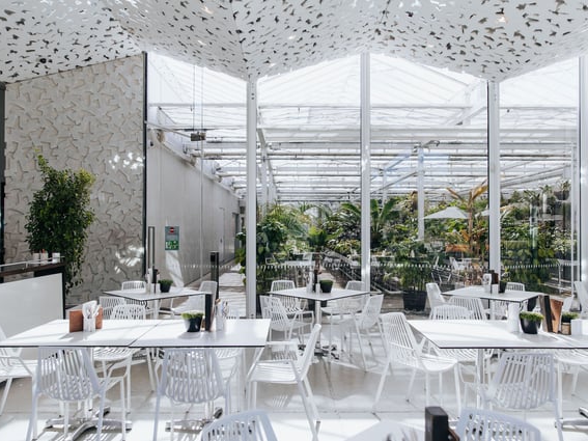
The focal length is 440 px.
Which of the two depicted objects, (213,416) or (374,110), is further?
(374,110)

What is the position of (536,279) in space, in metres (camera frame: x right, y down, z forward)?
(3.93, 0.96, 7.14)

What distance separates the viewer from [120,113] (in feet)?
24.5

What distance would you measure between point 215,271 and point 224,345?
4495mm

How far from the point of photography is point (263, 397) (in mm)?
4258

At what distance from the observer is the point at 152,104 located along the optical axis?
7.63 metres

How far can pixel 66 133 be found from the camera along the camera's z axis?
7399 mm

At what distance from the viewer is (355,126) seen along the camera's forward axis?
7.16 metres

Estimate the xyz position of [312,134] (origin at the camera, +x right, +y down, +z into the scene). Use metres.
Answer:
(0.31, -1.42, 7.28)

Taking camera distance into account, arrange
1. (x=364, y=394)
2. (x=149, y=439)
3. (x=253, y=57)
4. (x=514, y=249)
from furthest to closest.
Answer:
(x=514, y=249) → (x=253, y=57) → (x=364, y=394) → (x=149, y=439)

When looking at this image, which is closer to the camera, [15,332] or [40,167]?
[15,332]

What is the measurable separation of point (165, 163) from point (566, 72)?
6.90 meters

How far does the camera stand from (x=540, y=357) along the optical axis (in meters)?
2.87

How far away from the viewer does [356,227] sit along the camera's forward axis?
280 inches

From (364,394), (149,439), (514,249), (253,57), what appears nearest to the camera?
(149,439)

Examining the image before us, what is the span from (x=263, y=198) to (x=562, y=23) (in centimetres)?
459

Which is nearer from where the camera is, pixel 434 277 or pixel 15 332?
pixel 15 332

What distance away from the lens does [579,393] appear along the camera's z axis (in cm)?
442

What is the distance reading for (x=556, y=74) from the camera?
7257mm

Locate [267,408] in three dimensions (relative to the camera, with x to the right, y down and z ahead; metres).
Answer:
(-0.25, 1.71, 4.01)

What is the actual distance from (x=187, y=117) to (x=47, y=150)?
93.0 inches

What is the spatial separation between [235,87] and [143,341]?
5.03 metres

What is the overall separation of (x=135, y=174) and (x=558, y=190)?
7.01m
